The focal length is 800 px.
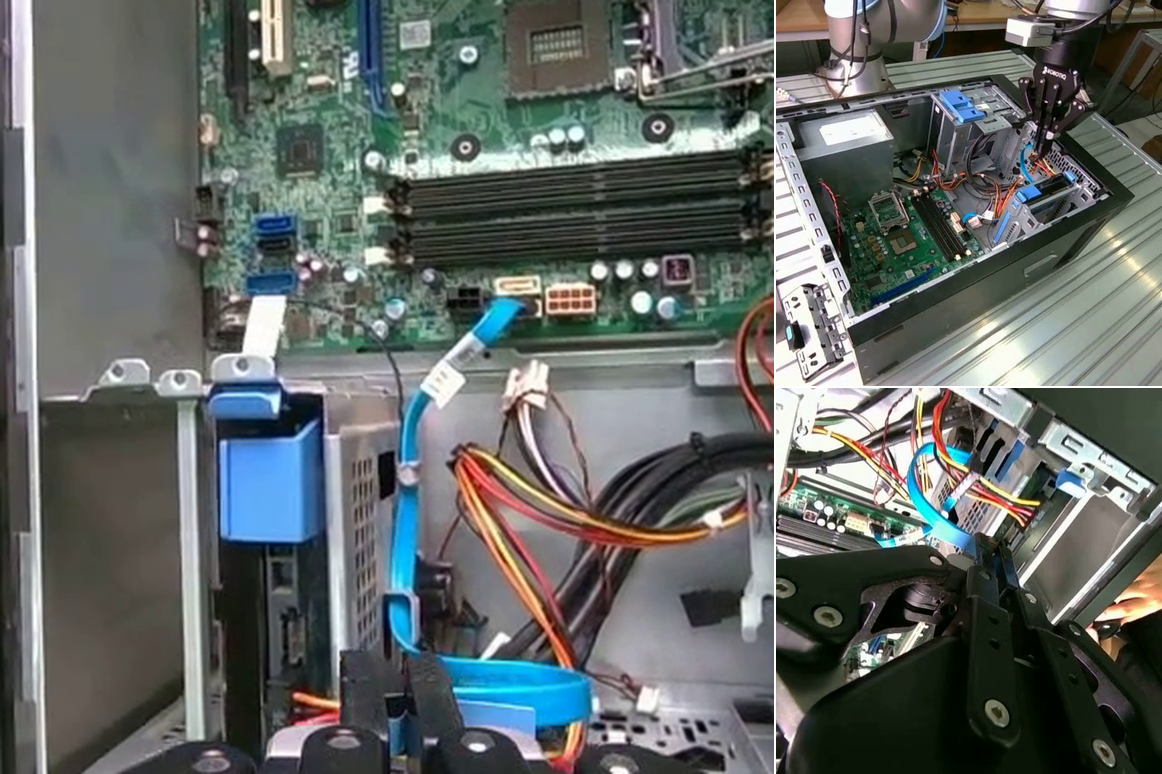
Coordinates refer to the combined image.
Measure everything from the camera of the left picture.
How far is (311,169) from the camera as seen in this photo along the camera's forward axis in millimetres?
348

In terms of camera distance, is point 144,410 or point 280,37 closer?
point 144,410

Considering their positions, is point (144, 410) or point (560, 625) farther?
point (144, 410)

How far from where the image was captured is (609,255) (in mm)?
320

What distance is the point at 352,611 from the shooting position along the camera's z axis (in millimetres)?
219

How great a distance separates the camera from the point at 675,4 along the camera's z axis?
0.32 m

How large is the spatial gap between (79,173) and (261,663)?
18.0 cm

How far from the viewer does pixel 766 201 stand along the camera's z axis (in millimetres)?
292

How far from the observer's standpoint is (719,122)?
0.32 m

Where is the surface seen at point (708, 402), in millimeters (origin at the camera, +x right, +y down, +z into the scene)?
(128, 6, 325)

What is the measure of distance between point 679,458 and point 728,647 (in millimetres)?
99

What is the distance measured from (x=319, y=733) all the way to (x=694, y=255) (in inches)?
10.18

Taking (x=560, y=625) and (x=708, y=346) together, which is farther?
(x=708, y=346)

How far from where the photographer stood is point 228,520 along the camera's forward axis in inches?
8.06

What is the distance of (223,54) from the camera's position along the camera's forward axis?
357 mm

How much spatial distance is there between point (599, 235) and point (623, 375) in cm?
5.8

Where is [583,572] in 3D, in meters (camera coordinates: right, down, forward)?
(0.067, 0.064, 0.278)

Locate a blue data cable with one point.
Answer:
(405,492)
